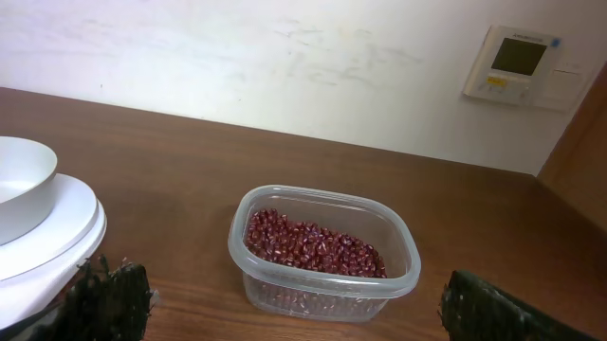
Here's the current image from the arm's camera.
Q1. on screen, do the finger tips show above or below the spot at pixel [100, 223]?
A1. The finger tips appear below the spot at pixel [100, 223] in the image.

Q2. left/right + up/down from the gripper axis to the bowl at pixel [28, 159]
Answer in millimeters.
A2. Move the gripper 257 mm to the left and 39 mm down.

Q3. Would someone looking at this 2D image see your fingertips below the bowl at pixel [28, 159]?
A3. Yes.

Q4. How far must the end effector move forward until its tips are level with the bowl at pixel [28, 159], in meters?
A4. Estimated 0.191 m.

